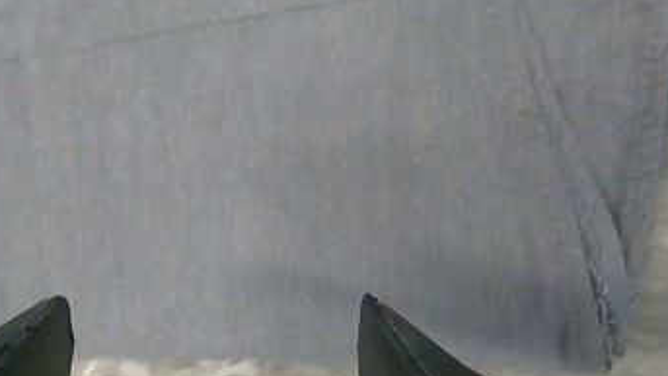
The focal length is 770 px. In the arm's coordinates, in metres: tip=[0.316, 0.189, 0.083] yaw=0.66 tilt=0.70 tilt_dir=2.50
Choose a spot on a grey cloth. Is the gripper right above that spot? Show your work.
Grey cloth: at (211, 53)
Going straight down, the gripper lands at: (277, 241)
Gap right in the picture ≈ -0.019 m
Gap up in the picture ≈ 0.053 m
Picture right, in the arm's axes = (cos(yaw), sin(yaw)) = (cos(0.66), sin(0.66)) = (0.790, 0.613)
Picture up, in the arm's axes = (-sin(yaw), cos(yaw)) = (-0.613, 0.790)
Move = gap right · picture right + gap up · picture up = -0.019 · (0.790, 0.613) + 0.053 · (-0.613, 0.790) = (-0.047, 0.030) m
New position = tip + move = (0.316, 0.189) + (-0.047, 0.030) = (0.269, 0.219) m
Distance to move = √((-0.047)² + 0.030²) = 0.056 m
Lined up (within 0.02 m)? 0.056 ≥ 0.02, so no
